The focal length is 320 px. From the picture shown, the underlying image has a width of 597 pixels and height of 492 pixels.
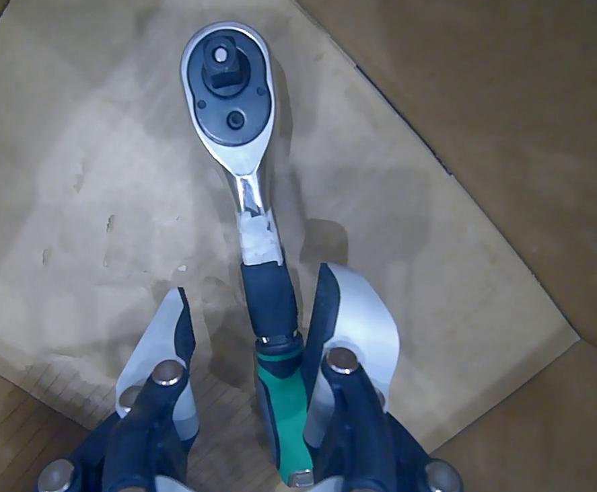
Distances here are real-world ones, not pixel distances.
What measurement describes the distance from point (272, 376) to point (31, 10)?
0.555ft

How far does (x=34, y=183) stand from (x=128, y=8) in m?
0.079

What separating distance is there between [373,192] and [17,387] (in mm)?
198

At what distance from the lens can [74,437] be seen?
0.148m

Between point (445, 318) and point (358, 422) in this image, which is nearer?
point (358, 422)

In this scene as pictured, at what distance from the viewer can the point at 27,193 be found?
127mm

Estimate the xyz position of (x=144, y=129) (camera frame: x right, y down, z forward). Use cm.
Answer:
(-6.2, -4.6, 12.9)

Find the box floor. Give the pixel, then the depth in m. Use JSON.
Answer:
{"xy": [65, 190], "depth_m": 0.129}

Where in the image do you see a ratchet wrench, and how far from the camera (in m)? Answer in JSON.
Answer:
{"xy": [229, 95], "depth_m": 0.103}

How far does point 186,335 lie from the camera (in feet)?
0.330

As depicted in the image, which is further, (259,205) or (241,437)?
(241,437)

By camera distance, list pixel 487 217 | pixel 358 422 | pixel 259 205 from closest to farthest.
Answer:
1. pixel 358 422
2. pixel 259 205
3. pixel 487 217

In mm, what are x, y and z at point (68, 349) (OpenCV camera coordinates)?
(-110, 50, 142)

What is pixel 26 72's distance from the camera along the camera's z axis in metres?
0.118

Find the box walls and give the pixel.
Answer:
(517, 56)

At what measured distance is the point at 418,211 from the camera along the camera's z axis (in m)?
0.149

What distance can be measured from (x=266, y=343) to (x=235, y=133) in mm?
76

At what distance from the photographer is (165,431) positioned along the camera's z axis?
0.220ft

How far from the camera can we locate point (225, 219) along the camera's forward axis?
0.141 meters

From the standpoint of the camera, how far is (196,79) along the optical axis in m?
0.101
